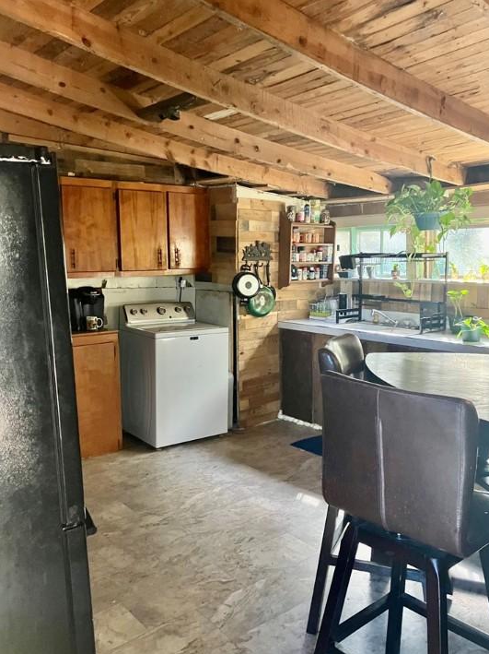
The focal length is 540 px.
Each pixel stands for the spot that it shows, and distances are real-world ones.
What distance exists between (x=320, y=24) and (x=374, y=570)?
2.19 metres

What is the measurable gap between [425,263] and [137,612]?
3461 mm

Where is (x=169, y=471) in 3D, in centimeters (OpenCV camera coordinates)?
(-54, 104, 388)

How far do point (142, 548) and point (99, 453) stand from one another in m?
1.48

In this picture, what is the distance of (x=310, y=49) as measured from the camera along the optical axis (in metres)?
2.14

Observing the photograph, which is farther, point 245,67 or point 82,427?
point 82,427

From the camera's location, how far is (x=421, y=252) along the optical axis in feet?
13.7

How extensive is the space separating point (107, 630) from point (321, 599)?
90 centimetres

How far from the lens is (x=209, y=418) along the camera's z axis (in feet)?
14.8

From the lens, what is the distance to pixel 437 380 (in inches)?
89.3

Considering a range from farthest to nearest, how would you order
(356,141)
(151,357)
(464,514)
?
1. (151,357)
2. (356,141)
3. (464,514)

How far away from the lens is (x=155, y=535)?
2993mm

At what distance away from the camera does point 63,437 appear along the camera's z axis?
49.1 inches

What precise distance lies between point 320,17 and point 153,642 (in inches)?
102

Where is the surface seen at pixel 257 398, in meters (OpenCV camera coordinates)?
(0.12, 0.66, 4.91)

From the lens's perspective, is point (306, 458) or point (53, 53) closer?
point (53, 53)

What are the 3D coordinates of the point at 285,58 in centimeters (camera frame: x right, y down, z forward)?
(19, -127, 254)

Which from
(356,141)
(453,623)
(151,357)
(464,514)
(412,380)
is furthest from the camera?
(151,357)

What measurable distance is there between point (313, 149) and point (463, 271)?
5.19ft

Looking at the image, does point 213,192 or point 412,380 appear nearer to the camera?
point 412,380

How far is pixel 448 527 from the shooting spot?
1.46 m

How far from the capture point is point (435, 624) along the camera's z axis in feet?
5.01

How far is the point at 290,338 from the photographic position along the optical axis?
4.96 meters
